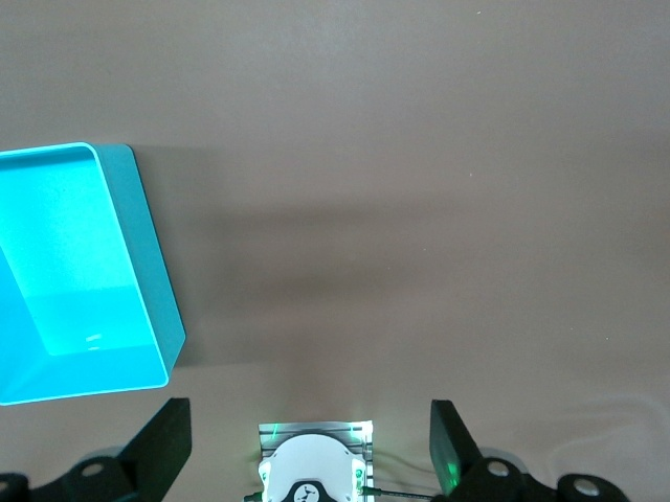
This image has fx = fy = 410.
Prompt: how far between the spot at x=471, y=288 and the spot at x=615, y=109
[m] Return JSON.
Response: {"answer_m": 0.302}

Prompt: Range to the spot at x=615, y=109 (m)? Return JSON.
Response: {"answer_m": 0.526}

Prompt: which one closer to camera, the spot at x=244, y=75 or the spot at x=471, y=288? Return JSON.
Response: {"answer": "spot at x=244, y=75"}

